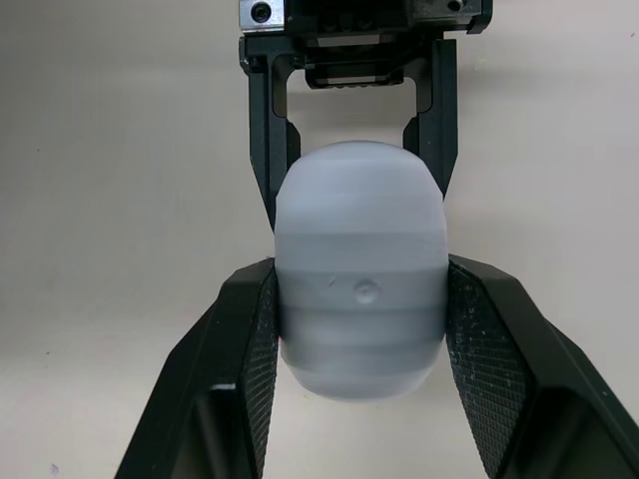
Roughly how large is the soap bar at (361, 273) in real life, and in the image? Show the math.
Physical size ≈ 6.1 cm
Endpoints: (357, 141), (366, 399)
Apparent size = √((366 − 357)² + (399 − 141)²) = 258 px
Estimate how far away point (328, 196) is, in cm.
8.7
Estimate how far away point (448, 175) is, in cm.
12.8
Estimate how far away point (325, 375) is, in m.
0.089
